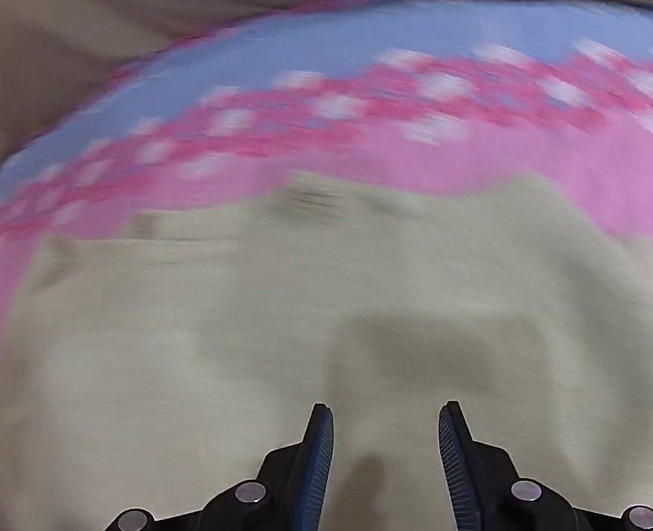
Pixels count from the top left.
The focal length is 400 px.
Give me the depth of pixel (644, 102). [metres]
About 0.269 metres from the camera.
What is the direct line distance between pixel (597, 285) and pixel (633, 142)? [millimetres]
That's roughly 177 millimetres.
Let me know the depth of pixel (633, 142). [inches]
Roughly 9.8 inches.
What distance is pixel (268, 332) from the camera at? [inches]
The depth is 8.5 inches.
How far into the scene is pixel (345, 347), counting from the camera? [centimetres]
I'd estimate 19.9 centimetres.
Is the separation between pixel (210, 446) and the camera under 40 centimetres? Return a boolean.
True
